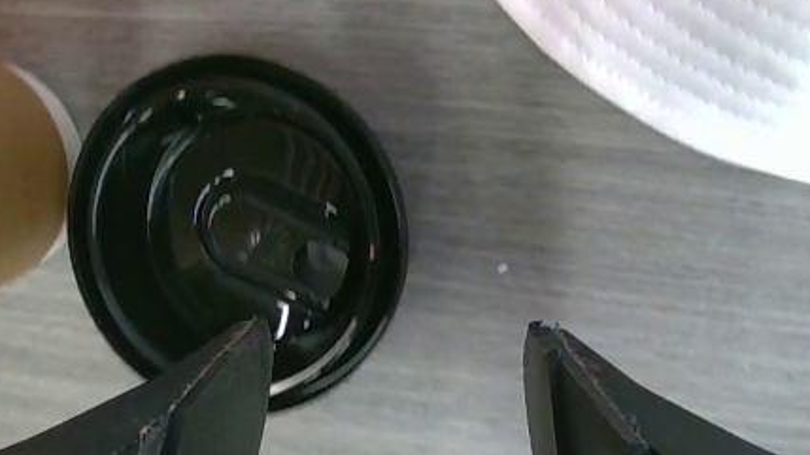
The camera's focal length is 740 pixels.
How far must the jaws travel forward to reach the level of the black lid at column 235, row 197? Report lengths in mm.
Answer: I'd say 53 mm.
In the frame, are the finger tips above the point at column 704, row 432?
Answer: Yes.
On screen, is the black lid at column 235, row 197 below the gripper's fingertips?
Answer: No.
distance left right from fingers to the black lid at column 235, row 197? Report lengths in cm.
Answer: Roughly 4.4 cm to the left.
